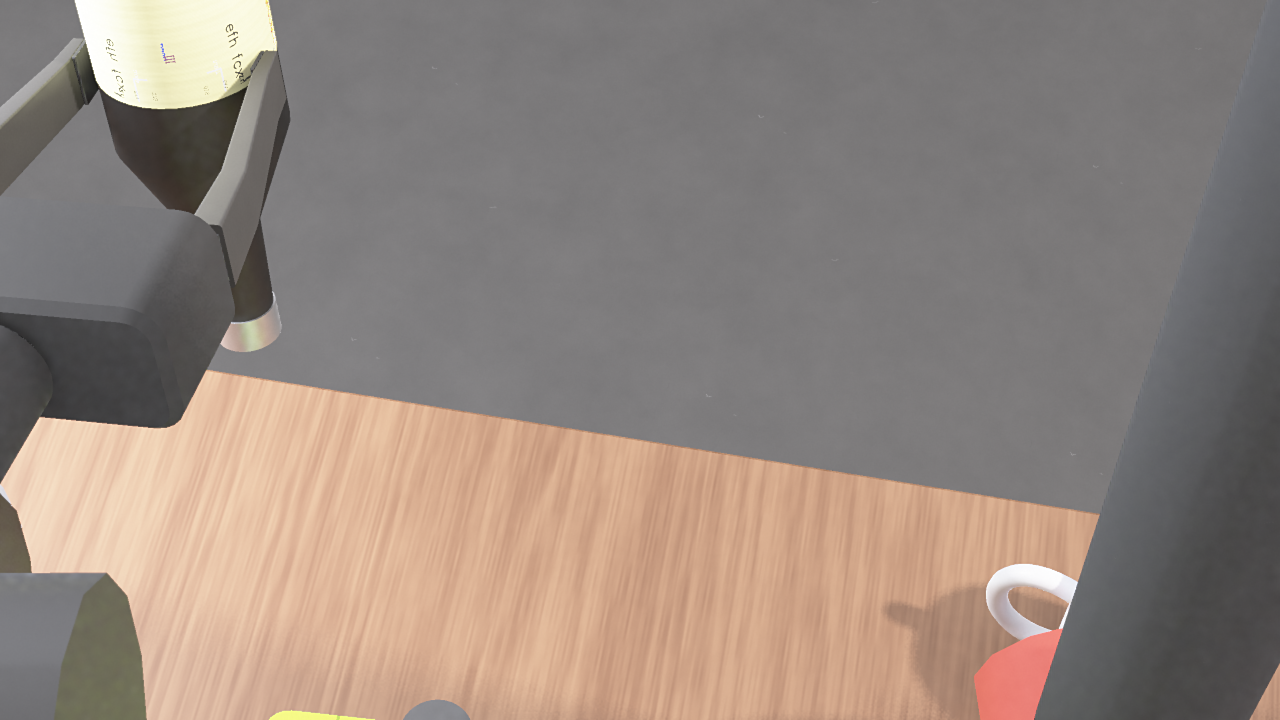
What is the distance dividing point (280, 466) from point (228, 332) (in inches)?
4.04

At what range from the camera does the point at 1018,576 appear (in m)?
0.96

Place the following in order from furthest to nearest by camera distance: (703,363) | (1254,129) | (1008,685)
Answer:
(703,363)
(1008,685)
(1254,129)

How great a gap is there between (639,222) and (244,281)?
0.98 meters

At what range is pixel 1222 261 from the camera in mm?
530

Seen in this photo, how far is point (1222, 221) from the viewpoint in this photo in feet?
1.72

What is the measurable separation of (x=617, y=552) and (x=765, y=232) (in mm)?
909

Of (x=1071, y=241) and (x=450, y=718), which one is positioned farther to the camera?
(x=1071, y=241)

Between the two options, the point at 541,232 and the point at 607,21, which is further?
the point at 607,21

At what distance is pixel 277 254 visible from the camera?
1900 mm

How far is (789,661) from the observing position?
40.04 inches

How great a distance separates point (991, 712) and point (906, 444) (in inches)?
37.62

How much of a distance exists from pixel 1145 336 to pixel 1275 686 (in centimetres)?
88.4

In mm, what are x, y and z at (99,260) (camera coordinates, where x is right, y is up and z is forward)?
(-190, 35, 760)

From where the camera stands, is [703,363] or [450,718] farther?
[703,363]

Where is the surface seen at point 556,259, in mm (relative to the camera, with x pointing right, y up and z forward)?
(-73, 88, 1903)

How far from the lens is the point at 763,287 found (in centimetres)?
189.1

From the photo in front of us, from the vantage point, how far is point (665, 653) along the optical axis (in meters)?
1.02

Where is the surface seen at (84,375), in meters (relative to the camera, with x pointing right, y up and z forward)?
(-0.195, -0.005, 0.760)

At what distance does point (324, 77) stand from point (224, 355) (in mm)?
314

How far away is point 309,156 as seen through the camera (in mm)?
1959

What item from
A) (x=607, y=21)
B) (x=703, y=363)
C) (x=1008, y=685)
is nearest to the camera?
(x=1008, y=685)

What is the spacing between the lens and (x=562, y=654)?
101.7 cm
